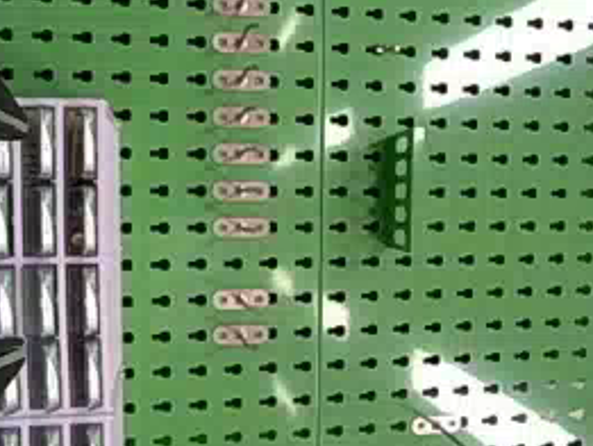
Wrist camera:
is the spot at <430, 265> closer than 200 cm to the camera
yep
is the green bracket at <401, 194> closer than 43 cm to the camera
nope
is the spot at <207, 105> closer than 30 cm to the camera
nope
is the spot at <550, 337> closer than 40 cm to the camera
nope
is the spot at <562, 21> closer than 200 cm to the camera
yep
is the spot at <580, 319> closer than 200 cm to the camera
yep
